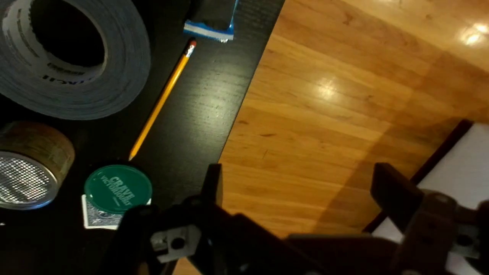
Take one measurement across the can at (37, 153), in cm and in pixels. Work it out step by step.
Physical span ≈ 9.7 cm
Opposite edges: (37, 122), (37, 208)
Span in the image = 208 - 122 = 86 px
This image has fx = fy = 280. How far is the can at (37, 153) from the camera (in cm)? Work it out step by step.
Distance from the camera = focal length × physical span / span in the image = 280 × 9.7 / 86 = 31.6 cm
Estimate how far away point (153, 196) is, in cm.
42.5
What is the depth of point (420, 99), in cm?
132.7
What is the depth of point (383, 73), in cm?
122.2
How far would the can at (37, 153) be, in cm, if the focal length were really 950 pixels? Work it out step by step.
Distance from the camera = focal length × physical span / span in the image = 950 × 9.7 / 86 = 107.2 cm
